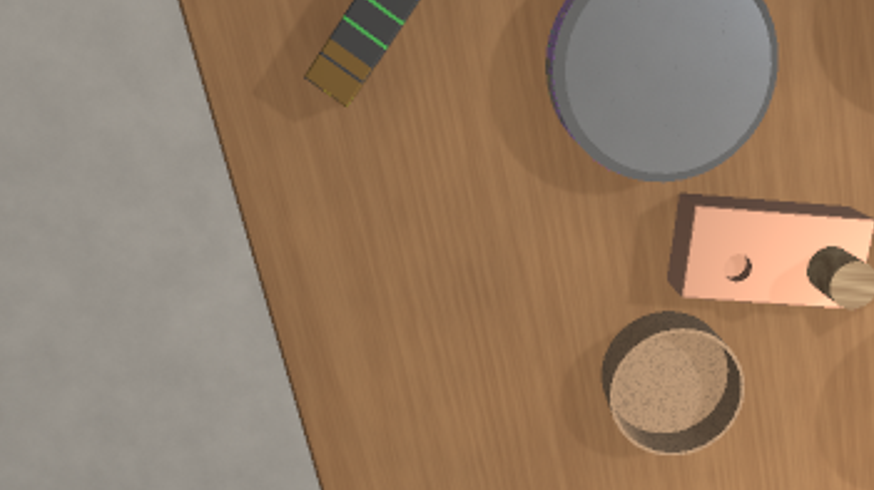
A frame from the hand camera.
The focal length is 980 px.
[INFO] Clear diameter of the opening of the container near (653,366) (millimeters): 55 mm
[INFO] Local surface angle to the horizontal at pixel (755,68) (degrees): 1 degree
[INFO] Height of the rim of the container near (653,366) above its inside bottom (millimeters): 20 mm
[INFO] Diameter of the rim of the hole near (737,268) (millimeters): 12 mm
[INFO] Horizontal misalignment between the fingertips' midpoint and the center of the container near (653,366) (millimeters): 118 mm
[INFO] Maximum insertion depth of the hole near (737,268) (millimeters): 7 mm
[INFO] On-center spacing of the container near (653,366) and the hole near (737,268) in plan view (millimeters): 59 mm
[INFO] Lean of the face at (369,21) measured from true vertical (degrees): 90 degrees
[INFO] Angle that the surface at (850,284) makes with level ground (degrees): 0 degrees
